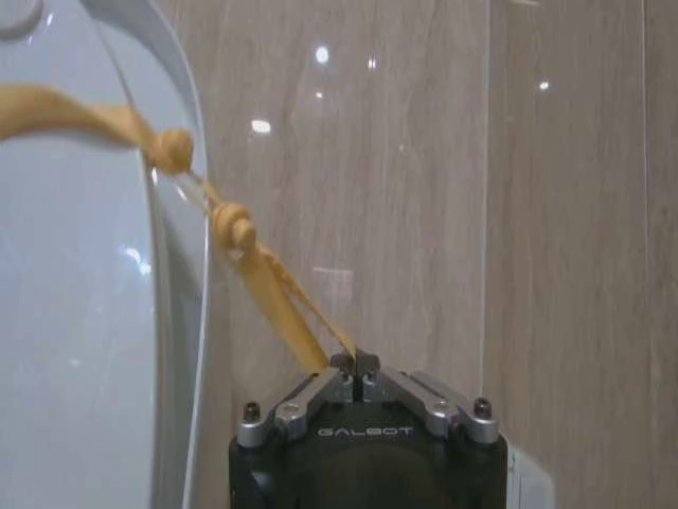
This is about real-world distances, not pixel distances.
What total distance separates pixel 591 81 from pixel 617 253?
12.3 centimetres

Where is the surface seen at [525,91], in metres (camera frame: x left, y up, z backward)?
(-0.220, 0.146, -0.404)

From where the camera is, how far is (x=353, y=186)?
44.9cm

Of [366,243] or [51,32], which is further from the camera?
[366,243]

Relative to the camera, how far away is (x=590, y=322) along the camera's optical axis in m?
0.283

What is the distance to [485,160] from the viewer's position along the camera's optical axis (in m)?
0.460

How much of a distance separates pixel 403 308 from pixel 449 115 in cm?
21.2

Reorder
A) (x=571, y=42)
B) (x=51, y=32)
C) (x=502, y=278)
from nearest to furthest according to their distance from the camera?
(x=51, y=32)
(x=571, y=42)
(x=502, y=278)

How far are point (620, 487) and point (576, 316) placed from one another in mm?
102

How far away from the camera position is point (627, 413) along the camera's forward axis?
0.799ft

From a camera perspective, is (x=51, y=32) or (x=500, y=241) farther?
(x=500, y=241)

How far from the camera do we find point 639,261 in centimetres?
24.4

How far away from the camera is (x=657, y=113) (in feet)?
0.784

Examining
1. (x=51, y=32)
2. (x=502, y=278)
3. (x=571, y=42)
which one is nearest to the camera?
(x=51, y=32)

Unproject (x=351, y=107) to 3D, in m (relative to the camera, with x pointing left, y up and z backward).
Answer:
(-0.013, 0.152, -0.467)

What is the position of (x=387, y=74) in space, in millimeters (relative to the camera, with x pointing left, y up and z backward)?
(-63, 189, -477)

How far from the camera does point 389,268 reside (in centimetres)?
43.2

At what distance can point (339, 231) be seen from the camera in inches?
17.21

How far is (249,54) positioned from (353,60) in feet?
0.471

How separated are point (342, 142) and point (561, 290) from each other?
0.285 meters

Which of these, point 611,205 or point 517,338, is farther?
point 517,338

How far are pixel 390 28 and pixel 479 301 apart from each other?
1.023 feet

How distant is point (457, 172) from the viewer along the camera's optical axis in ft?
1.499
